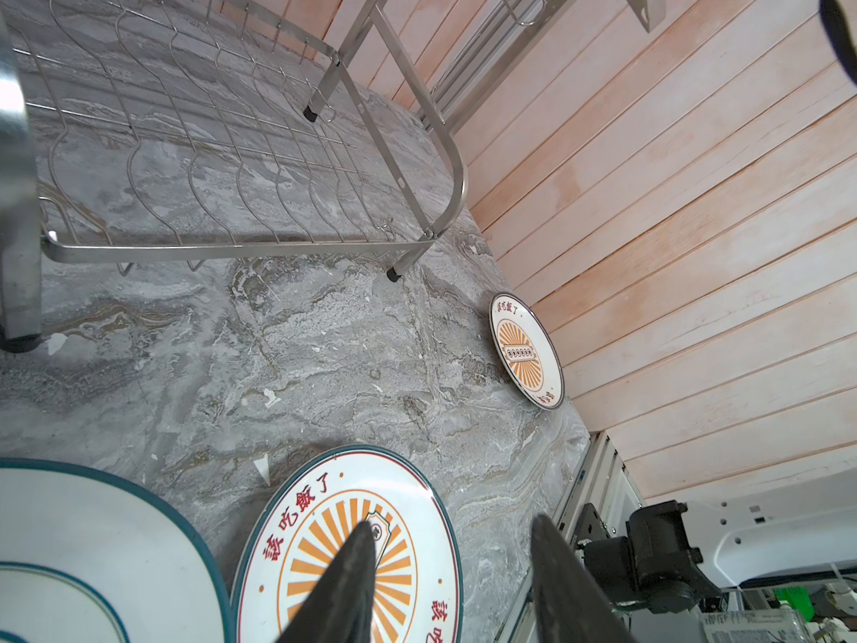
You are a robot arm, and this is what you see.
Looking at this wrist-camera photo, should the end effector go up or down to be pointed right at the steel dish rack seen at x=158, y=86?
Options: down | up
up
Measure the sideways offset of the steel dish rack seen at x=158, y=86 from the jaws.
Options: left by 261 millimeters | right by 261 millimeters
left by 261 millimeters
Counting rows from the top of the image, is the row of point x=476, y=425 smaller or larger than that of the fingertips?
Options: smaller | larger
smaller
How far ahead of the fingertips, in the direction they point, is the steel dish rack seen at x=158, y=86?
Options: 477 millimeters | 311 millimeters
311 millimeters
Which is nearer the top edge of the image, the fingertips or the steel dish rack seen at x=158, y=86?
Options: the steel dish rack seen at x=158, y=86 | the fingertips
the steel dish rack seen at x=158, y=86
